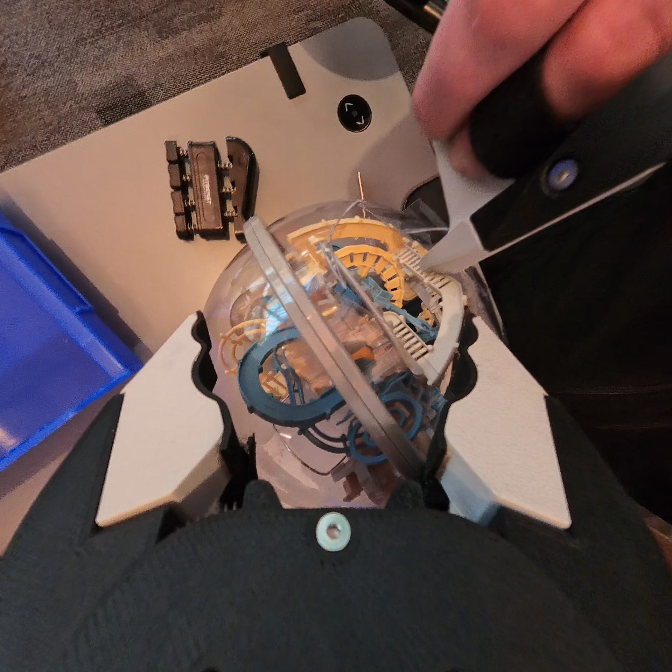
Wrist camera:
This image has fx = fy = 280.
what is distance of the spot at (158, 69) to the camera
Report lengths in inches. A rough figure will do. 35 in
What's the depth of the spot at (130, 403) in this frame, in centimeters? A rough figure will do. 8 cm
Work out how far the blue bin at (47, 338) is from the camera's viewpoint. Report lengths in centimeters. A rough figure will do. 26 cm
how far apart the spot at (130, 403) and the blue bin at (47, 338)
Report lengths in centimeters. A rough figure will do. 28 cm
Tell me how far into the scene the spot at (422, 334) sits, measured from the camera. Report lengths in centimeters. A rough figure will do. 13 cm
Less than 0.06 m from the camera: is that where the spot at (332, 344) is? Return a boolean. false
